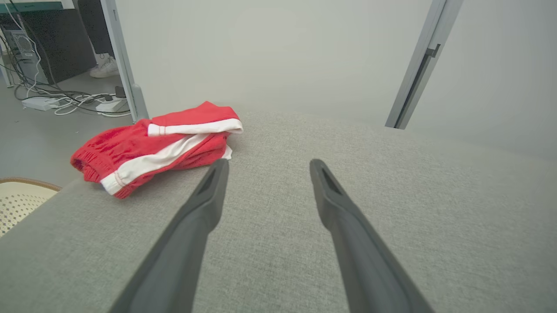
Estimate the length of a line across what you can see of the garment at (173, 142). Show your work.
Actual size ≈ 18.6 cm
Edge pixels: (83, 176), (239, 118)
Apparent size = √((239 − 83)² + (176 − 118)²) = 166 px
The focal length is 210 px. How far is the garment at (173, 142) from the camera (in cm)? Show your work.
Depth = focal length × actual size ÷ apparent size = 210 × 18.6 ÷ 166 = 23.5 cm
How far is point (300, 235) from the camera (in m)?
0.20
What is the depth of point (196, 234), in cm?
6.9
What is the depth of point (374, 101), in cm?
66.4
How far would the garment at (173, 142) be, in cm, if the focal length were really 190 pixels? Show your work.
Depth = focal length × actual size ÷ apparent size = 190 × 18.6 ÷ 166 = 21.3 cm
